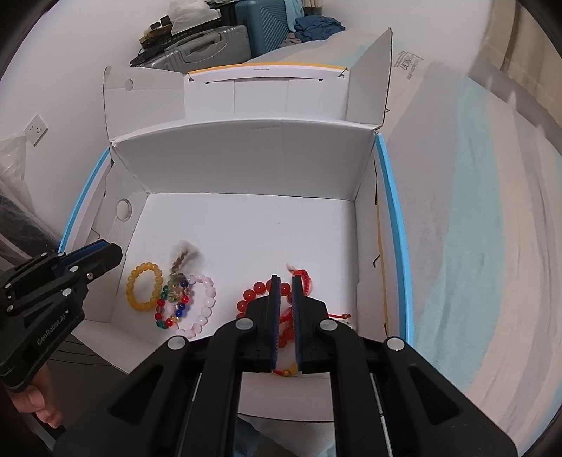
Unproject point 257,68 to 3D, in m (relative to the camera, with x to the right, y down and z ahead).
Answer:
(-0.057, -0.313, 0.335)

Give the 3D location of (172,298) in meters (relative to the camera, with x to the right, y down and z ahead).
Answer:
(-0.136, 0.082, 0.221)

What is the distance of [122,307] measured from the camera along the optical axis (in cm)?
22.4

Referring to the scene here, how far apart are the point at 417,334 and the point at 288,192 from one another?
24.4 cm

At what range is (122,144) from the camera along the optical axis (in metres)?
0.208

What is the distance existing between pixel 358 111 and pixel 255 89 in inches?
8.50

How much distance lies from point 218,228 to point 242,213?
0.037 meters

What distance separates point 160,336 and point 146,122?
325 mm

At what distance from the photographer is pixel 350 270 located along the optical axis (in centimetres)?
24.0

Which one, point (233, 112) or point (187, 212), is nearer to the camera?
point (187, 212)

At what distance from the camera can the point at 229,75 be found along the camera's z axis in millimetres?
344

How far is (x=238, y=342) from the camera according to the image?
6.9 centimetres

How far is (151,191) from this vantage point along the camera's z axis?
30.2 centimetres

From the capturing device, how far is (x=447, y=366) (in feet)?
0.563

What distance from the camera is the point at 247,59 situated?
27.12 inches

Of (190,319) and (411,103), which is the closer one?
(190,319)

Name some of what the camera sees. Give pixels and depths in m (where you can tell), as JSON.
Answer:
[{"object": "bed", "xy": [474, 229]}, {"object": "pale pink bead bracelet", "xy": [206, 304]}, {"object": "multicoloured bead bracelet", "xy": [171, 302]}, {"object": "white cardboard box", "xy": [246, 229], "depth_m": 0.271}, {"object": "red bead bracelet", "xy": [254, 293]}, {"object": "yellow bead bracelet", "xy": [144, 286]}]

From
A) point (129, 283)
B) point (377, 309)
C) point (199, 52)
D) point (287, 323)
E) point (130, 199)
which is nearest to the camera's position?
point (377, 309)
